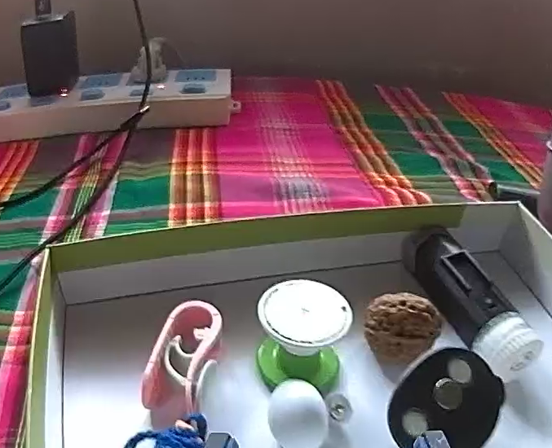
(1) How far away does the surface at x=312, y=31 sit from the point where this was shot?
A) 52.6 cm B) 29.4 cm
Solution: A)
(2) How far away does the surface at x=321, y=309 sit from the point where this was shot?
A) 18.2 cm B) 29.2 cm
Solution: A)
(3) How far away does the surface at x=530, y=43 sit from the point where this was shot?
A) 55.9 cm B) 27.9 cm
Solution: A)
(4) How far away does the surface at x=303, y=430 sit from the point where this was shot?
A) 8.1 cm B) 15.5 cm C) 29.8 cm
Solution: B)
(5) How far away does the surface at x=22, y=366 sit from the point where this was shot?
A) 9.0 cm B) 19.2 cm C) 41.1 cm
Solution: B)
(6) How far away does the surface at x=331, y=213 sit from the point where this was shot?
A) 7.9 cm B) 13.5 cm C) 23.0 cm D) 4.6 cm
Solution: C)
